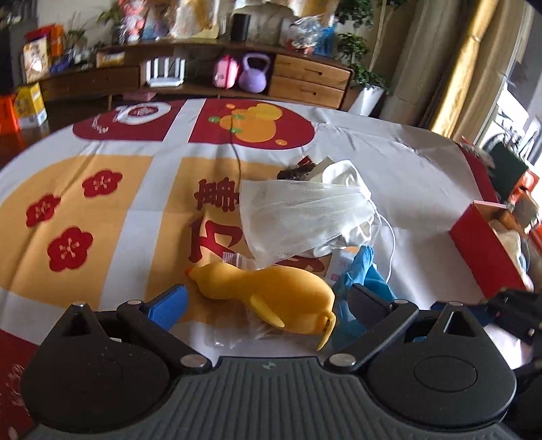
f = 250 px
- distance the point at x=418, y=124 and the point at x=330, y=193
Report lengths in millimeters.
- 1737 mm
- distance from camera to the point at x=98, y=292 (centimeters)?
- 16.2 cm
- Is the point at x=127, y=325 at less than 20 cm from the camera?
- yes
